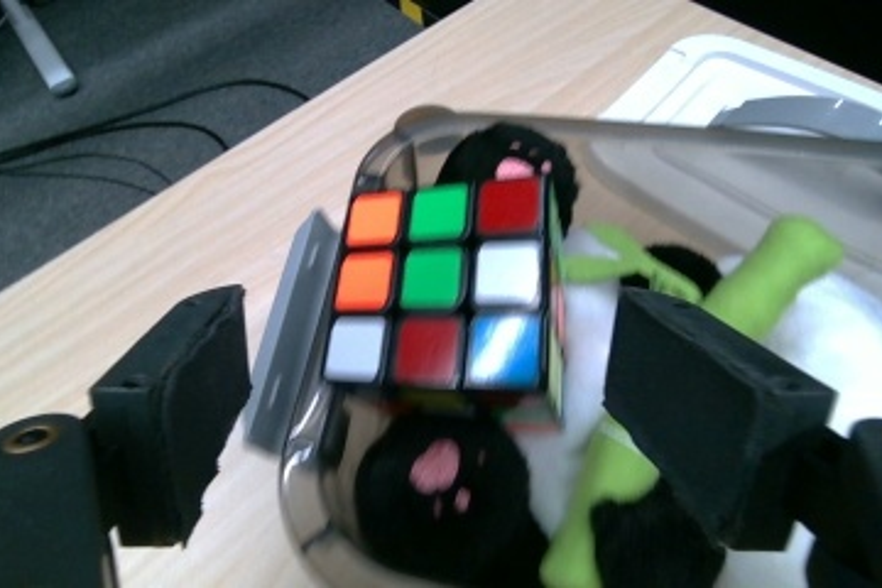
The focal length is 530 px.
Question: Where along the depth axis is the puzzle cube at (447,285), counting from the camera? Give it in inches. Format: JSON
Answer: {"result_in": 5}

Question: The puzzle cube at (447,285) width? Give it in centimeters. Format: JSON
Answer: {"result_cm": 6}

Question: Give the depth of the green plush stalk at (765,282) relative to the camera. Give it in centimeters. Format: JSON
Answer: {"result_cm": 14}

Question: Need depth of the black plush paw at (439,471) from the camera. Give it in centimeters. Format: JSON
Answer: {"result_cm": 13}

